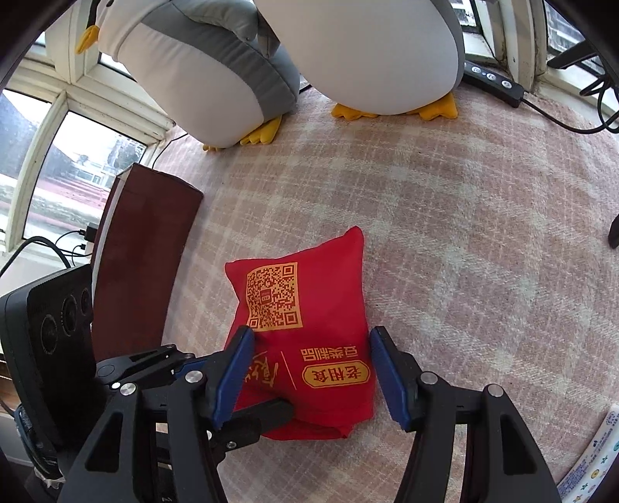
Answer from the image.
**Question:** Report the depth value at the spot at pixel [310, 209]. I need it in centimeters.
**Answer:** 17.3 cm

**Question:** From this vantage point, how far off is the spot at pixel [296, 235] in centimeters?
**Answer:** 17.5 cm

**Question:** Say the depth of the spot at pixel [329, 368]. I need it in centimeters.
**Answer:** 10.5 cm

